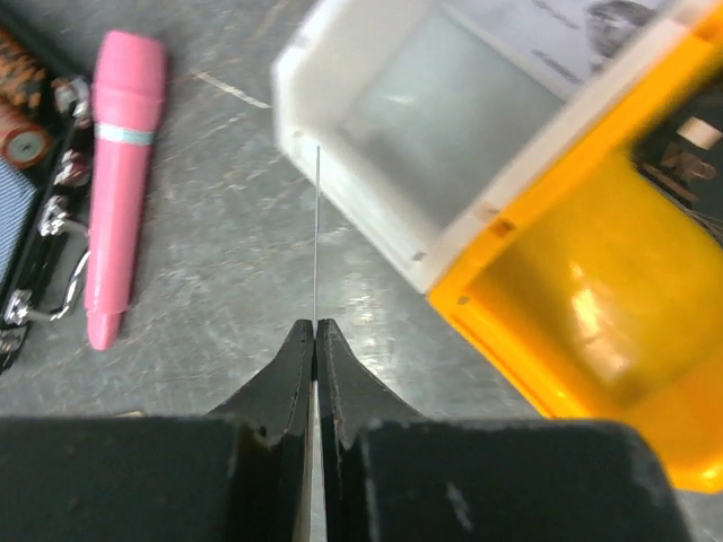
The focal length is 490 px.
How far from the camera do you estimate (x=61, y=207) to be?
1.155 ft

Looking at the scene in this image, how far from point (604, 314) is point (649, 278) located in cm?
2.6

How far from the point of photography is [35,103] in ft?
1.136

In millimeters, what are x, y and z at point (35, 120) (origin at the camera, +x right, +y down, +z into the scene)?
(-256, -119, 360)

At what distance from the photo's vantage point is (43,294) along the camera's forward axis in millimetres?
408

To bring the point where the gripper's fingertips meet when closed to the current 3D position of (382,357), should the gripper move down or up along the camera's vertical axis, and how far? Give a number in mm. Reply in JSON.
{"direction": "down", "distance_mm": 36}

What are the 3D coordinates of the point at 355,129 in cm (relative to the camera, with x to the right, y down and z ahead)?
(-0.4, -8.4, 28.9)

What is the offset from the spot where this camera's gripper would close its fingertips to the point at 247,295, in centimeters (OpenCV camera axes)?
(-6.6, -0.1, 18.7)

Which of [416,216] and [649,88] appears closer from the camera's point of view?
[649,88]

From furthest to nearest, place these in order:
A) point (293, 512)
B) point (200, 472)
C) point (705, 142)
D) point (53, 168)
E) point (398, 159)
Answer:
point (53, 168) > point (398, 159) > point (705, 142) > point (293, 512) > point (200, 472)

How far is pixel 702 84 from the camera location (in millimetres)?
223

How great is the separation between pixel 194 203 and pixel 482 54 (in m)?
0.212

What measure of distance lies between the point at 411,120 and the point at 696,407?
19.2 centimetres

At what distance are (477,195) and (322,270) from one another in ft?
0.345

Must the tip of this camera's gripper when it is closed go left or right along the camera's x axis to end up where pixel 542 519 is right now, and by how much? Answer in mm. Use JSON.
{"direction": "right", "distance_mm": 25}

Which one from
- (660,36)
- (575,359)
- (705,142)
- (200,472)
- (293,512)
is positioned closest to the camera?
(200,472)

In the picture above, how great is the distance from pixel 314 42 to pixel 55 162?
0.240 metres

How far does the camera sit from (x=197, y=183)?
0.341 meters

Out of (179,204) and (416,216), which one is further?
(179,204)

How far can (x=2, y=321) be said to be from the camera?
388 mm

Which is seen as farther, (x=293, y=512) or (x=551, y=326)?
(x=551, y=326)

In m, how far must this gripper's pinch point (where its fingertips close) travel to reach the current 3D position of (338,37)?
0.143

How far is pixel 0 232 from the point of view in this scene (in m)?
0.387

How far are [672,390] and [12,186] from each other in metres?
0.470

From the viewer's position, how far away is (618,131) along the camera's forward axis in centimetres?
17.6

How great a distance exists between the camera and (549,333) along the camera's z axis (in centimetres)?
26.5

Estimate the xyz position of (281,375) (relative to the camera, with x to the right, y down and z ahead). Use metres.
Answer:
(-0.016, 0.021, 0.095)
